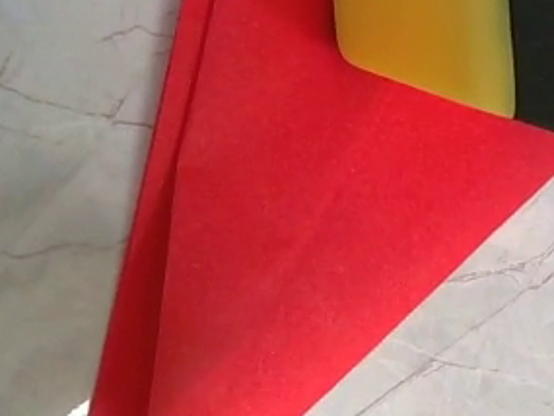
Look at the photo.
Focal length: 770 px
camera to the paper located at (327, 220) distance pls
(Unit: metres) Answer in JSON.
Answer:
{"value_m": 0.123}
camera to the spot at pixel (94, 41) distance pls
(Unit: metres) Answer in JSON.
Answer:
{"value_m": 0.101}
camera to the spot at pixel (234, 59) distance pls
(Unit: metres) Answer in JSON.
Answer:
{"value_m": 0.110}
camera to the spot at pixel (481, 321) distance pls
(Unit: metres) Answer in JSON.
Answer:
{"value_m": 0.146}
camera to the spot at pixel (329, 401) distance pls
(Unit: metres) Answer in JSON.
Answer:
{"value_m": 0.131}
